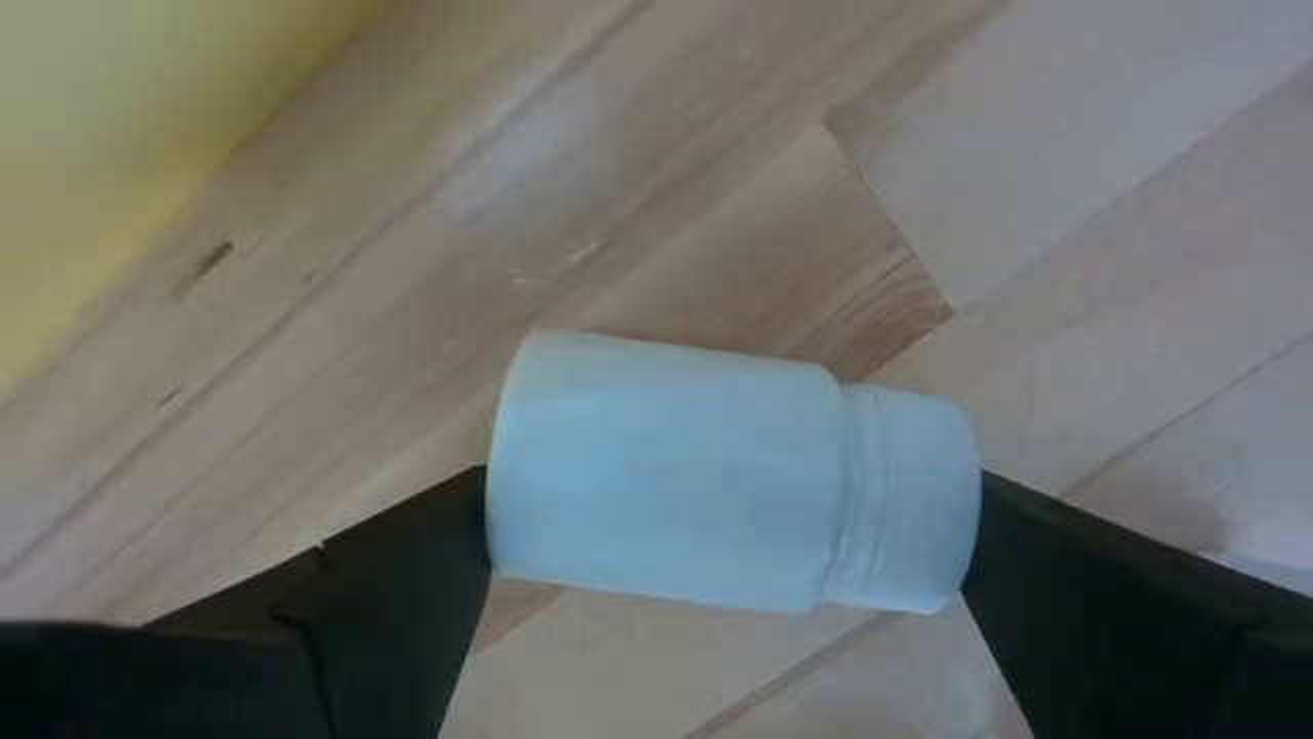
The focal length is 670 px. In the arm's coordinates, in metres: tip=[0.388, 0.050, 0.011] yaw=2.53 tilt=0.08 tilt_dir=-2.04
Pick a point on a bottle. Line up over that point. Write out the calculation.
Bottle: pixel (729, 503)
Going straight down, the gripper lands at: (724, 486)
Offset right in the picture: about 0.000 m
Offset up in the picture: about 0.005 m (measured in the arm's xy plane; from this camera angle, the point appears below the landing spot)
Picture right, in the arm's axes = (cos(yaw), sin(yaw)) = (cos(2.53), sin(2.53)) = (-0.819, 0.574)
Picture up, in the arm's axes = (-sin(yaw), cos(yaw)) = (-0.574, -0.819)
Move = offset right * picture right + offset up * picture up = 0.000 * (-0.819, 0.574) + 0.005 * (-0.574, -0.819) = (-0.003, -0.004) m
Target = tip + move = (0.388, 0.050) + (-0.003, -0.004) = (0.385, 0.046) m
Length of the move = sqrt((-0.003)^2 + (-0.004)^2) = 0.005 m
Lined up before moving (within 0.02 m)? 0.005 < 0.02, so yes
